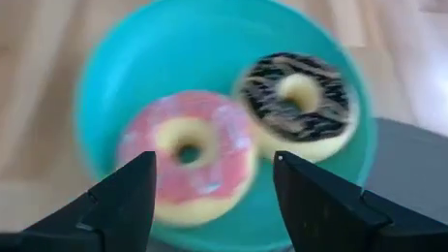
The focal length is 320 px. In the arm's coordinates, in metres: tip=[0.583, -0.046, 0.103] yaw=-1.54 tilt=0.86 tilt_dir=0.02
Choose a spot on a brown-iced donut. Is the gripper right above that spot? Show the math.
Brown-iced donut: at (300, 108)
Spot straight below the gripper: (208, 209)
Offset right in the picture ≈ 0.062 m
Offset up in the picture ≈ 0.068 m
Picture right, in the arm's axes = (cos(yaw), sin(yaw)) = (cos(-1.54), sin(-1.54)) = (0.031, -1.000)
Picture up, in the arm's axes = (-sin(yaw), cos(yaw)) = (1.000, 0.031)
Move = offset right × picture right + offset up × picture up = 0.062 × (0.031, -1.000) + 0.068 × (1.000, 0.031) = (0.070, -0.060) m
Goal = tip + move = (0.583, -0.046) + (0.070, -0.060) = (0.653, -0.106) m
Distance to move = √(0.070² + (-0.060)²) = 0.092 m
Lined up (within 0.02 m)? 0.092 ≥ 0.02, so no
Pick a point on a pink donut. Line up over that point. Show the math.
Pink donut: at (193, 165)
Spot straight below the gripper: (208, 209)
Offset right in the picture ≈ -0.008 m
Offset up in the picture ≈ 0.023 m
Picture right, in the arm's axes = (cos(yaw), sin(yaw)) = (cos(-1.54), sin(-1.54)) = (0.031, -1.000)
Picture up, in the arm's axes = (-sin(yaw), cos(yaw)) = (1.000, 0.031)
Move = offset right × picture right + offset up × picture up = -0.008 × (0.031, -1.000) + 0.023 × (1.000, 0.031) = (0.023, 0.009) m
Goal = tip + move = (0.583, -0.046) + (0.023, 0.009) = (0.606, -0.037) m
Distance to move = √(0.023² + 0.009²) = 0.025 m
Lined up before the move (within 0.02 m)? 0.025 ≥ 0.02, so no
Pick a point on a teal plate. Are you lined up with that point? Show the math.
Teal plate: at (116, 87)
Spot straight below the gripper: (208, 209)
Offset right in the picture ≈ -0.064 m
Offset up in the picture ≈ 0.091 m
Picture right, in the arm's axes = (cos(yaw), sin(yaw)) = (cos(-1.54), sin(-1.54)) = (0.031, -1.000)
Picture up, in the arm's axes = (-sin(yaw), cos(yaw)) = (1.000, 0.031)
Move = offset right × picture right + offset up × picture up = -0.064 × (0.031, -1.000) + 0.091 × (1.000, 0.031) = (0.089, 0.067) m
Goal = tip + move = (0.583, -0.046) + (0.089, 0.067) = (0.672, 0.021) m
Distance to move = √(0.089² + 0.067²) = 0.111 m
Lined up (within 0.02 m)? 0.111 ≥ 0.02, so no
